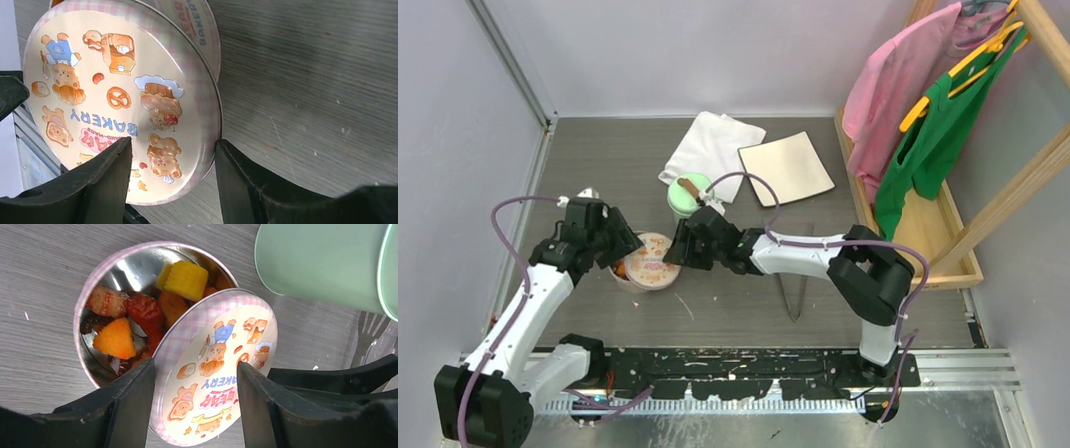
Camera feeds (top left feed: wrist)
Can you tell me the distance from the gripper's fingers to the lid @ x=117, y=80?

0.045 m from the fingertips.

